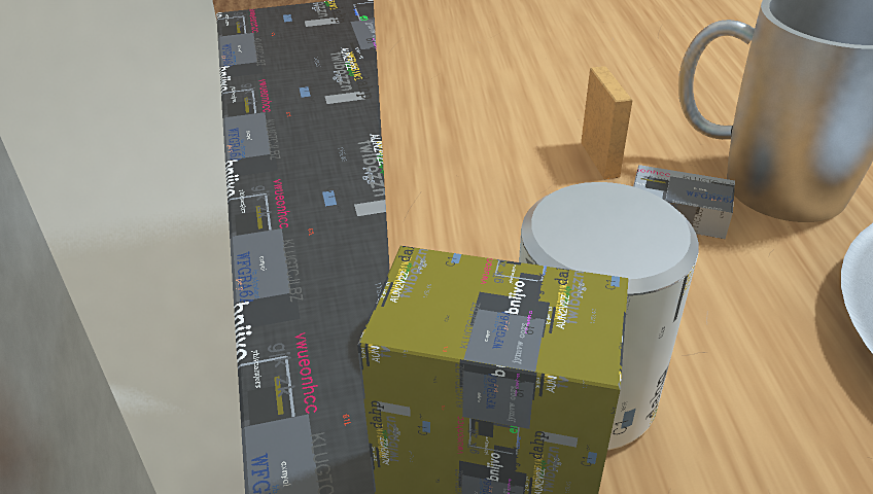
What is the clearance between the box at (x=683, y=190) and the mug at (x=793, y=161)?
0.009 m.
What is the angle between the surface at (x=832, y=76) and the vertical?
0 degrees.
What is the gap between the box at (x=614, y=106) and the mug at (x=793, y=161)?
0.041 m.
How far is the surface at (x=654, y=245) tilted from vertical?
90 degrees.
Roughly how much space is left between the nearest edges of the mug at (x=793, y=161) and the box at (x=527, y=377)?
0.234 m.
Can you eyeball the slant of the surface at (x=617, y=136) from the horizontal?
90 degrees.
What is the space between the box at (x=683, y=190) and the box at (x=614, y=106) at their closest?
0.017 m.
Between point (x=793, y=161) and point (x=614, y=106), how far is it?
0.114 m.
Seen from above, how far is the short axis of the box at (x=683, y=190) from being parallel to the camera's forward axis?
19 degrees.
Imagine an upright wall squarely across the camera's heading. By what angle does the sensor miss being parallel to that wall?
40 degrees.
